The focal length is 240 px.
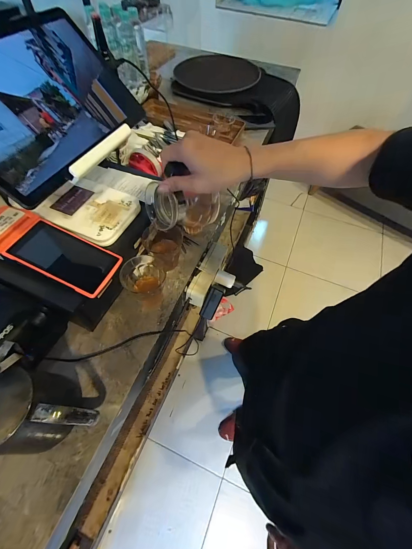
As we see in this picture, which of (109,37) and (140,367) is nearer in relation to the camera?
(140,367)

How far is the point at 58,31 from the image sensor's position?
0.314 meters

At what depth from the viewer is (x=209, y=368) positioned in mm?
1232

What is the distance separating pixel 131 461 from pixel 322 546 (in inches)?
22.25

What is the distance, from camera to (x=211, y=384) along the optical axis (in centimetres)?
119.6

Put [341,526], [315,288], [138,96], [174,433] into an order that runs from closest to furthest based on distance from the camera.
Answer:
[341,526] < [138,96] < [174,433] < [315,288]

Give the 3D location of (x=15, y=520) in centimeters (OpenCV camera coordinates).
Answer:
(-24.3, 31.4, 30.9)

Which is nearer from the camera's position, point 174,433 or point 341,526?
point 341,526

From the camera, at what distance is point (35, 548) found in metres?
0.292

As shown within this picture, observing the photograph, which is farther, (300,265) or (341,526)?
(300,265)

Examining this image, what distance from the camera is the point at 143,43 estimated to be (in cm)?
84.4

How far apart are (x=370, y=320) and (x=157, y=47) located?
1.400 meters

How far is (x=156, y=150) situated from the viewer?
653 millimetres

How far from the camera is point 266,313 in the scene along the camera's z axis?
1.500 m

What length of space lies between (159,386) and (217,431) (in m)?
0.490

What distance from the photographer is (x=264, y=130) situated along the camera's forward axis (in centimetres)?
82.1

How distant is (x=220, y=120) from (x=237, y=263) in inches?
34.18

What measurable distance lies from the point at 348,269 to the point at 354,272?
1.52 inches

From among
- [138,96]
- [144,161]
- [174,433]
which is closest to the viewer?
[144,161]

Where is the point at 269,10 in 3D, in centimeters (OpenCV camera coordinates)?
(40.2, -167.2, 153.2)

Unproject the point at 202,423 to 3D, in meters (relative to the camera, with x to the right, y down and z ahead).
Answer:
(-0.018, 0.690, 1.123)

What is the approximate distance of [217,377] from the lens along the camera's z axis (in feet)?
3.960

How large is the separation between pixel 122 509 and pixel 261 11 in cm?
274.8
